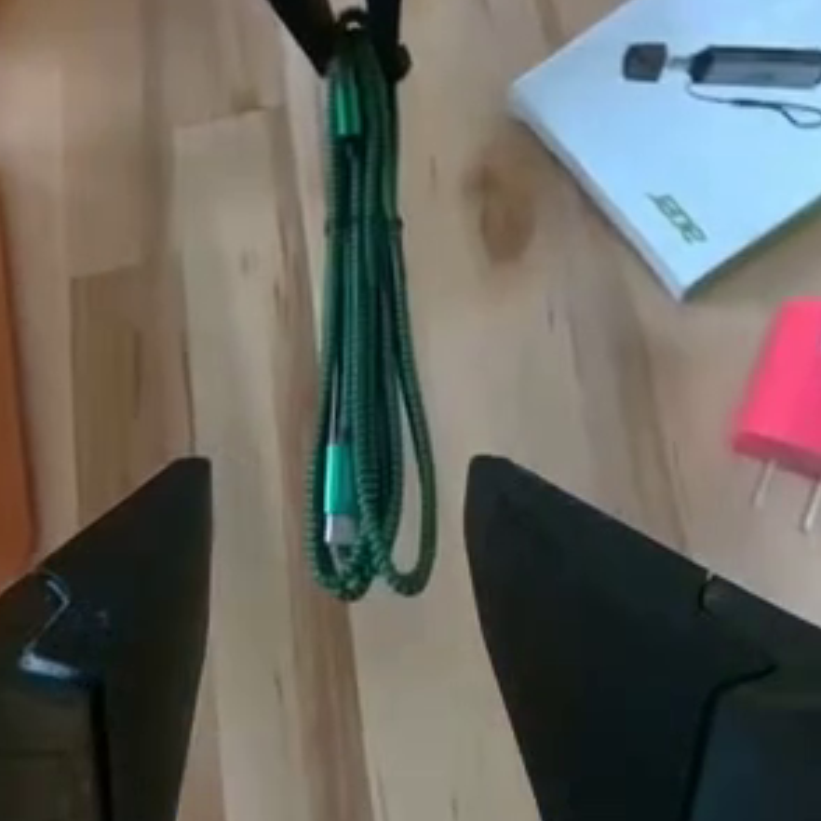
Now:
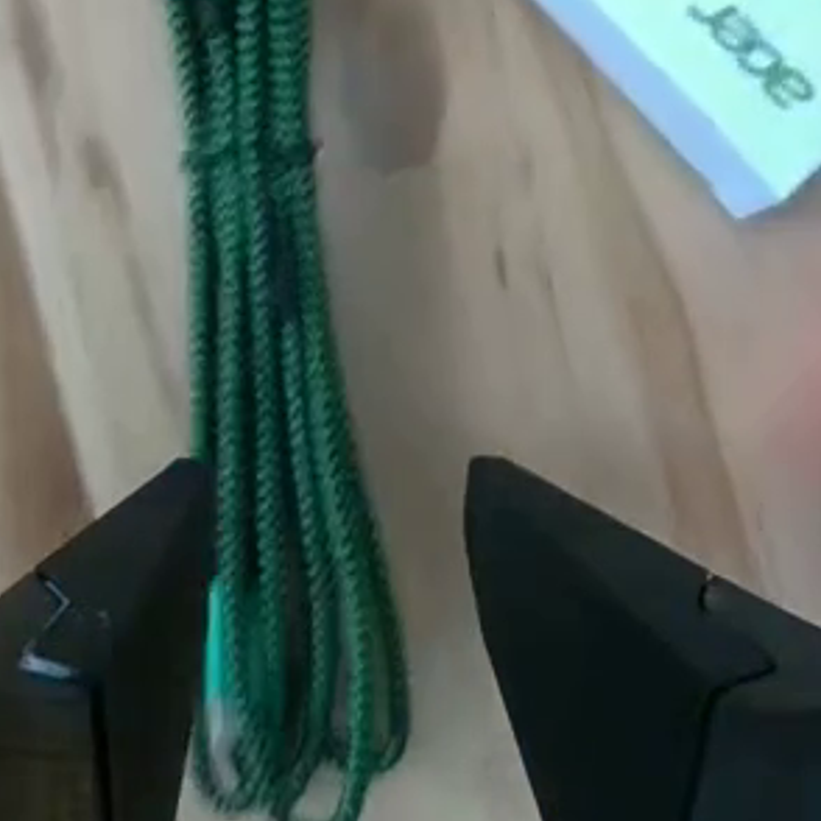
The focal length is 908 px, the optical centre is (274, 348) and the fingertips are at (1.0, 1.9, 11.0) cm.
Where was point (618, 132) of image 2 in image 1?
[621, 255]
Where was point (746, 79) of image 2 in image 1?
[673, 229]
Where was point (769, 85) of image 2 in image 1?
[684, 232]
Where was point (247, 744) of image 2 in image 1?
[355, 532]
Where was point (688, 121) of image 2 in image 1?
[645, 249]
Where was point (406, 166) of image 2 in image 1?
[506, 262]
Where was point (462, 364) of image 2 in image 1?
[525, 365]
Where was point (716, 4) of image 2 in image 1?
[660, 193]
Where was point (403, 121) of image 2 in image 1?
[508, 241]
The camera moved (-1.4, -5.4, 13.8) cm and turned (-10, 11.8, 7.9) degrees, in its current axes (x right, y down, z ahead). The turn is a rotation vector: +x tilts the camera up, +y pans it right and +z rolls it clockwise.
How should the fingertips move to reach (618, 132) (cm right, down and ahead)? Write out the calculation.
Same point in image 1: (621, 255)
Lens distortion: small
With the camera's turn undone = (621, 255) rotated by (10, -11.8, -7.9) degrees = (402, 66)
Shift in x = 402 − 618 = -216 px
Pixels from centre = 402 − 274 = 128 px
Depth = (focal length × move right − pixels from centre × move ahead) / shift = (908 × (-1.4) − 128 × 13.8) / (-216) = (-1271.2 − 1766.4) / (-216) = -3037.6 / (-216) = 14.1 cm
Right of the camera = (x − centre x) × depth / focal length = (618 − 274) × 14.1 / 908 = 5.3 cm
Down from the camera = (y − centre y) × depth / focal length = (132 − 348) × 14.1 / 908 = -3.4 cm
From the fingertips = (right, down, depth) − fingertips = (5.3, -3.4, 14.1) − (1.0, 1.9, 11.0) = (4.3, -5.3, 3.1) cm
Is that point where the fingertips would close? no
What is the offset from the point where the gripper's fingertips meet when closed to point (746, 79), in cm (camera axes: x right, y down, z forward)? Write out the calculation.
Same point in image 1: (673, 229)
Lens distortion: small
With the camera's turn undone = (673, 229) rotated by (10, -11.8, -7.9) degrees = (448, 35)
Shift in x = 448 − 746 = -298 px
Pixels from centre = 448 − 274 = 174 px
Depth = (focal length × move right − pixels from centre × move ahead) / shift = (908 × (-1.4) − 174 × 13.8) / (-298) = (-1271.2 − 2401.2) / (-298) = -3672.4 / (-298) = 12.3 cm
Right of the camera = (x − centre x) × depth / focal length = (746 − 274) × 12.3 / 908 = 6.4 cm
Down from the camera = (y − centre y) × depth / focal length = (79 − 348) × 12.3 / 908 = -3.6 cm
From the fingertips = (right, down, depth) − fingertips = (6.4, -3.6, 12.3) − (1.0, 1.9, 11.0) = (5.4, -5.5, 1.3) cm
Is that point where the fingertips would close? no
